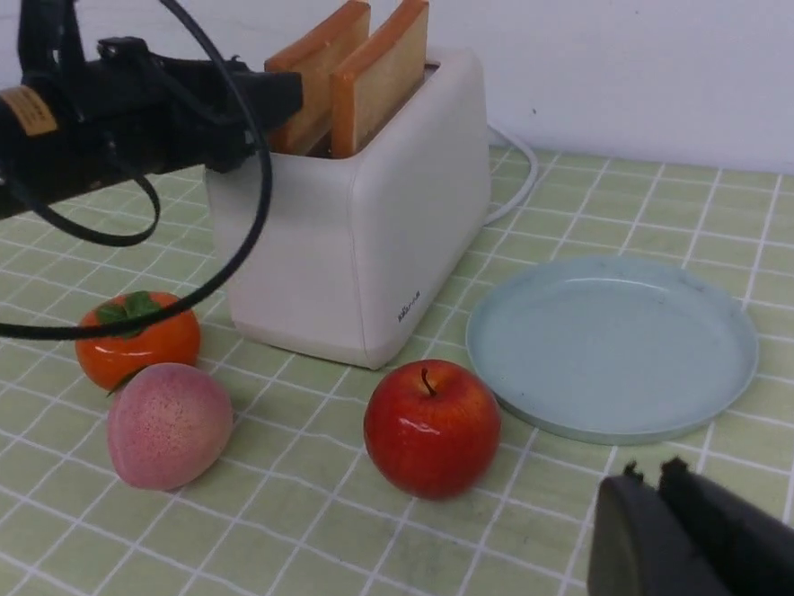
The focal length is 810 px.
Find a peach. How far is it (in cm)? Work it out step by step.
Position in the image: (172, 410)
Edge pixels: (170, 363), (170, 489)
Size in the image = 489 - 363 = 126 px
Physical size: about 7.9 cm
Distance from the camera = focal length * physical size / size in the image = 810 * 7.9 / 126 = 50.8 cm
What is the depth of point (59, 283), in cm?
75.2
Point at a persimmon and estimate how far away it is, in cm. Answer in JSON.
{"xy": [116, 356], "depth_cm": 57.0}
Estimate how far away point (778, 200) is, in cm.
68.6
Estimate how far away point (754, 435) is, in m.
0.497
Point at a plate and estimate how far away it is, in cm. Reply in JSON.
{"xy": [614, 344], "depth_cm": 57.1}
